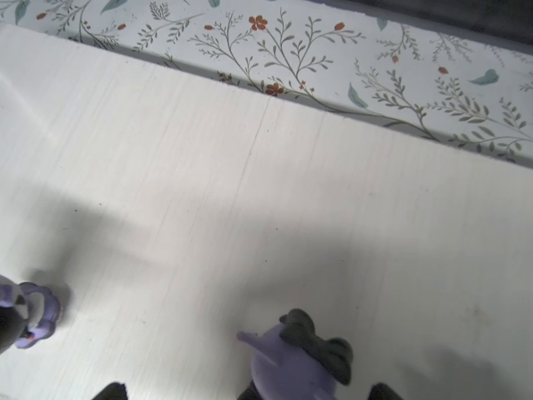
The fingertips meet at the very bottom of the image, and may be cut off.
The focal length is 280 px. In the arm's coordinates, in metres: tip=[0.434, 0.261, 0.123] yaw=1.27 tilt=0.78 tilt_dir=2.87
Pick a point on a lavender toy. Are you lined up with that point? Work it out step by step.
Lavender toy: at (294, 380)
Going straight down, the gripper lands at: (247, 383)
Gap right in the picture ≈ 0.017 m
Gap up in the picture ≈ 0.004 m
Picture right, in the arm's axes = (cos(yaw), sin(yaw)) = (cos(1.27), sin(1.27)) = (0.296, 0.955)
Picture up, in the arm's axes = (-sin(yaw), cos(yaw)) = (-0.955, 0.296)
Move = gap right × picture right + gap up × picture up = 0.017 × (0.296, 0.955) + 0.004 × (-0.955, 0.296) = (0.001, 0.017) m
Target = tip + move = (0.434, 0.261) + (0.001, 0.017) = (0.435, 0.278) m
Distance to move = √(0.001² + 0.017²) = 0.017 m
Lined up (within 0.02 m)? 0.017 < 0.02, so yes
